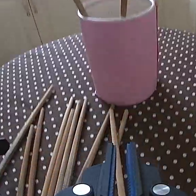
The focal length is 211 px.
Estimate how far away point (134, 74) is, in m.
0.222
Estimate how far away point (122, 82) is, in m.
0.228
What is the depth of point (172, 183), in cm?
17.6
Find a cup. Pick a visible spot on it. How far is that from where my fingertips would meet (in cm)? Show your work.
Where the fingertips would meet: at (121, 153), depth ≈ 12.9 cm
Cup: at (123, 59), depth ≈ 20.8 cm
Ahead = object depth - fingertip depth = 20.8 - 12.9 = 7.9 cm
Right of the fingertips ≈ 0.2 cm
Down from the fingertips ≈ -7.2 cm
Distance = √(ahead² + right² + down²) = √(7.9² + 0.2² + (-7.2)²) = 10.7 cm
